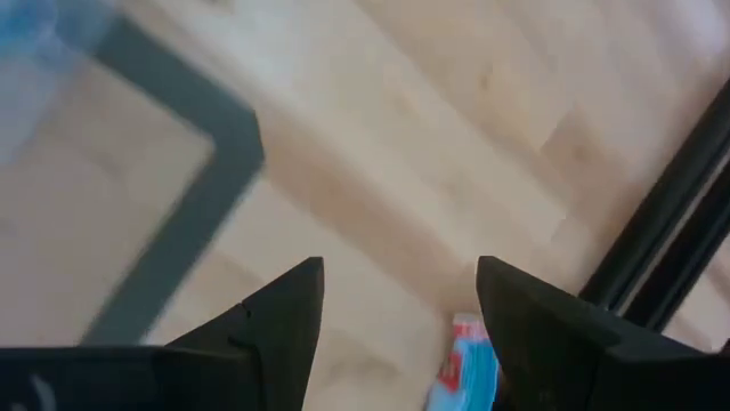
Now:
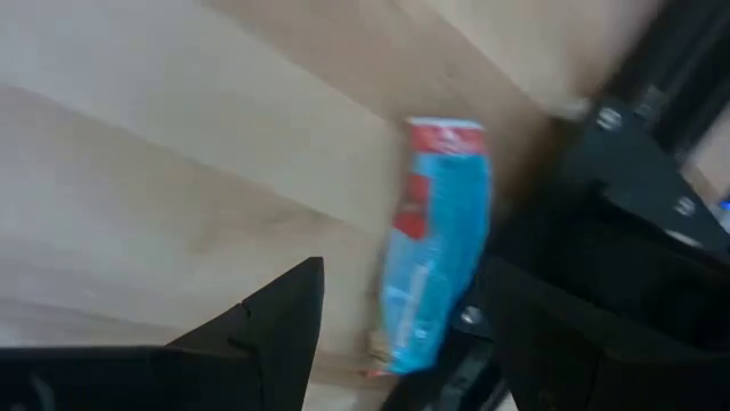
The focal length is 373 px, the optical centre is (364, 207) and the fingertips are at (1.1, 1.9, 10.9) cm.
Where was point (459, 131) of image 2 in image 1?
[480, 327]
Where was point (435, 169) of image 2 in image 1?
[465, 349]
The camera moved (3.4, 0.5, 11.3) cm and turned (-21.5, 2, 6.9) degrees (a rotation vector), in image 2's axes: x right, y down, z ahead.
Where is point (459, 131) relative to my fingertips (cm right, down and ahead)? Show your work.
Same point in image 1: (480, 327)
Lens distortion: small
Corrected for the turn = (480, 327) rotated by (21.5, -2, -6.9) degrees = (466, 170)
Shift in y = 170 - 131 = 39 px
Pixels from centre = 170 - 207 = -37 px
Depth = (focal length * move down - pixels from centre * move ahead) / shift = (373 * 0.5 - (-37) * 11.3) / 39 = (186.5 - (-418.1)) / 39 = 604.6 / 39 = 15.5 cm
Right of the camera = (x - centre x) * depth / focal length = (459 - 364) * 15.5 / 373 = 3.9 cm
Down from the camera = (y - centre y) * depth / focal length = (131 - 207) * 15.5 / 373 = -3.2 cm
From the fingertips = (right, down, depth) - fingertips = (3.9, -3.2, 15.5) - (1.1, 1.9, 10.9) = (2.8, -5.1, 4.6) cm
Would the fingertips close on that exact spot? no
